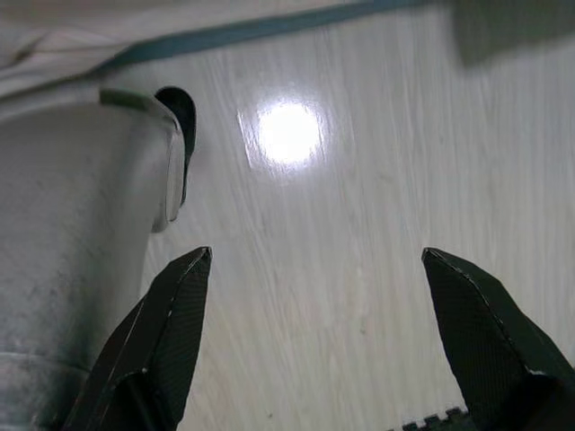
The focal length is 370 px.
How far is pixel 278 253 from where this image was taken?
65.3cm

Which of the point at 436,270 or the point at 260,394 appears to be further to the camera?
the point at 260,394

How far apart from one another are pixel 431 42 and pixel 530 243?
43.9cm

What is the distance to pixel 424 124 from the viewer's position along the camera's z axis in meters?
0.62

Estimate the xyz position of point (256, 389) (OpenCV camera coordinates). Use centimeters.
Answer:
(-6.1, 35.2, 71.8)

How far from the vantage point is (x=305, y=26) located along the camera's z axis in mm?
556

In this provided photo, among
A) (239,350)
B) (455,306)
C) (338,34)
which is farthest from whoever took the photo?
(239,350)

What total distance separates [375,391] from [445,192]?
1.476ft

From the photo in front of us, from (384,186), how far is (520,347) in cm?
59.3

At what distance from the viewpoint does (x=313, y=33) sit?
56.1cm

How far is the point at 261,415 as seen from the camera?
737mm

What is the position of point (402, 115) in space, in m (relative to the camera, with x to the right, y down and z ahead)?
(0.197, -0.163, 0.616)

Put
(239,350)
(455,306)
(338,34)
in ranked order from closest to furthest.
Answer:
1. (455,306)
2. (338,34)
3. (239,350)

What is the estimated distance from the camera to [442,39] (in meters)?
0.59

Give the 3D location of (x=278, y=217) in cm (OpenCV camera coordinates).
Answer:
(-1.4, 1.1, 63.1)

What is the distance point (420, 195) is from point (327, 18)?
1.105ft

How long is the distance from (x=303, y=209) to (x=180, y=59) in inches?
12.03

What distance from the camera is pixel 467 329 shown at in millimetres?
87

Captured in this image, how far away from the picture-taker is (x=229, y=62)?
0.55 meters

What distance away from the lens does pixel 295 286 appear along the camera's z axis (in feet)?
2.24

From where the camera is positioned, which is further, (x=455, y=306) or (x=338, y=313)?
(x=338, y=313)

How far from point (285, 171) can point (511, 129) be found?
16.51 inches

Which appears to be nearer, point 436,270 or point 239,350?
point 436,270
